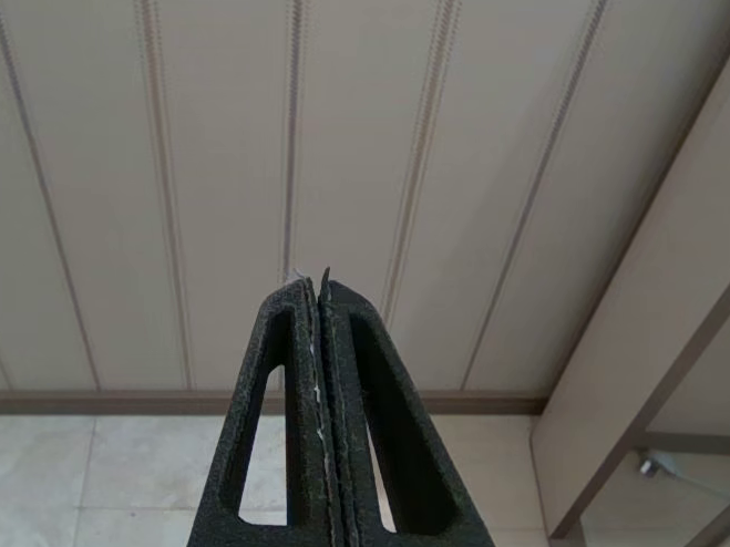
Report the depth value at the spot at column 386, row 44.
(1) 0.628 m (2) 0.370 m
(1) 0.628 m
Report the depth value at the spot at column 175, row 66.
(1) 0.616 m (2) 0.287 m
(1) 0.616 m
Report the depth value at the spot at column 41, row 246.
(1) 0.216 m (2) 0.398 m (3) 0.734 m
(3) 0.734 m
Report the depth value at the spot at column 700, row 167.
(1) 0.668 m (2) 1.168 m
(1) 0.668 m
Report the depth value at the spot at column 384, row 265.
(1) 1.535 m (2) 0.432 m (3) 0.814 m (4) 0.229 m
(3) 0.814 m
